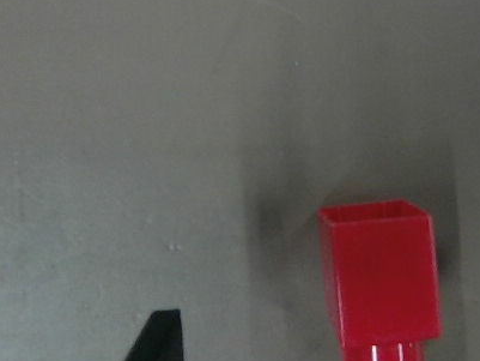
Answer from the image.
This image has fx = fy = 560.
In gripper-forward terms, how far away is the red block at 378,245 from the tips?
0.005 meters.

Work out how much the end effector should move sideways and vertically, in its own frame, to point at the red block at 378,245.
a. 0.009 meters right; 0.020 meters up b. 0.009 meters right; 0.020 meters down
a

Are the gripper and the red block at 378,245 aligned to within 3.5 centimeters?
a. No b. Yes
b

